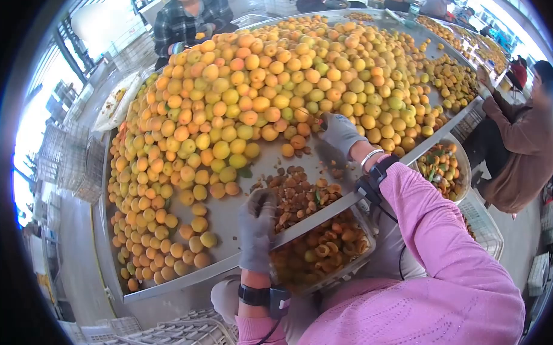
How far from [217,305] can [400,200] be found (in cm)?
42.6

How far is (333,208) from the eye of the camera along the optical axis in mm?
391

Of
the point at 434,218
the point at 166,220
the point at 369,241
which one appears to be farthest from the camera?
the point at 369,241

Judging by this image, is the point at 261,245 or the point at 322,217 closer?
the point at 261,245

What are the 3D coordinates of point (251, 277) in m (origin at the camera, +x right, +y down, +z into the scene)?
(-0.046, 0.176, 0.273)

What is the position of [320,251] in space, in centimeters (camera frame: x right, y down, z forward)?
(13.1, 24.6, 52.6)

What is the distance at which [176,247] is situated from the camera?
0.406 m

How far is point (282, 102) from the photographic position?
1.584ft

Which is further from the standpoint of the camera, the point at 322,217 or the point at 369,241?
the point at 369,241

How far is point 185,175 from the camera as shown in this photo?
45.0cm

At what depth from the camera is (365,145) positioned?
353mm

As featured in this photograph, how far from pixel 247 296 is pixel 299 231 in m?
0.178

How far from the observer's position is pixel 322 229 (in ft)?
1.808

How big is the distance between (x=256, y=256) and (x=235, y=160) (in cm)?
28.1

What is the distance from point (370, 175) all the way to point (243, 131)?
334mm

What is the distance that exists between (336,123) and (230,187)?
0.301 m

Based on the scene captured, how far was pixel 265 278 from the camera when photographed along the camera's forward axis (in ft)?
0.937

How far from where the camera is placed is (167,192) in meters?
0.491

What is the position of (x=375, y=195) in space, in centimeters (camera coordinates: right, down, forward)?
(20.6, 4.9, 34.5)

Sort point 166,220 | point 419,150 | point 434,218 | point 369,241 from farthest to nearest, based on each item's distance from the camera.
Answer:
point 369,241 → point 166,220 → point 419,150 → point 434,218

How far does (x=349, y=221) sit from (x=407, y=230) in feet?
1.066

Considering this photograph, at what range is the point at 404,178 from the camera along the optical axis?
0.273 m

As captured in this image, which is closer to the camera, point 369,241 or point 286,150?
point 286,150
